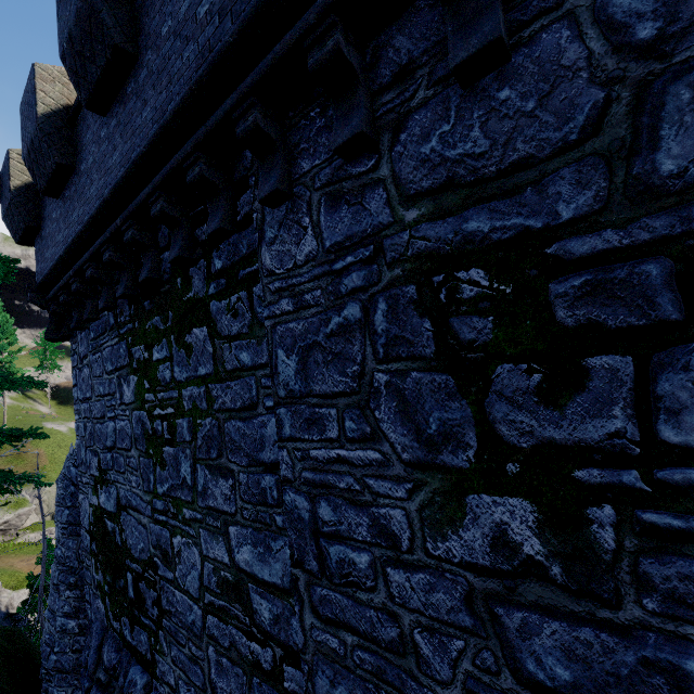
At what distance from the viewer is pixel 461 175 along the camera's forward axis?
233cm

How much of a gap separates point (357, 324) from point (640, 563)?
2231 millimetres

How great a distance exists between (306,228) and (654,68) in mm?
2477

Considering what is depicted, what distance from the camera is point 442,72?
2.40 meters

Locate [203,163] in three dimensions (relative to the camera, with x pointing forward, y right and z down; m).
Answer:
(3.81, -1.58, -2.02)

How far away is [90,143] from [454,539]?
25.1ft

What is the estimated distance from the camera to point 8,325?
44.3 metres

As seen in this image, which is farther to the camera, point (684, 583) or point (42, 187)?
point (42, 187)

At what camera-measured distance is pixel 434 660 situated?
99.2 inches

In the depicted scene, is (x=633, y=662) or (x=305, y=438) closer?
(x=633, y=662)

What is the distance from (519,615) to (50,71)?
1010 cm

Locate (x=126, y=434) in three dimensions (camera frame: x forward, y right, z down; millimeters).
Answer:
(6312, -4014, 1588)

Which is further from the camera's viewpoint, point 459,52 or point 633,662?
point 459,52

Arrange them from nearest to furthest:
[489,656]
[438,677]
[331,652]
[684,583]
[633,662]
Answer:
1. [684,583]
2. [633,662]
3. [489,656]
4. [438,677]
5. [331,652]

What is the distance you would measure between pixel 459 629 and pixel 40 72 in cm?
994

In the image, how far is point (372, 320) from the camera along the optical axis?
2814 millimetres

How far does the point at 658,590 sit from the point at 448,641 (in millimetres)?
1399

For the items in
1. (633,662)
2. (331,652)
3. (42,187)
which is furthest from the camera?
(42,187)

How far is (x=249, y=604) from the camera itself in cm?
396

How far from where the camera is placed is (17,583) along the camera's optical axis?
22.4 m

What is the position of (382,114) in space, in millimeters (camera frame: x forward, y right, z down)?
(2723, 277, -1825)

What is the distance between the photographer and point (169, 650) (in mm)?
5312

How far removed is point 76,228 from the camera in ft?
20.9
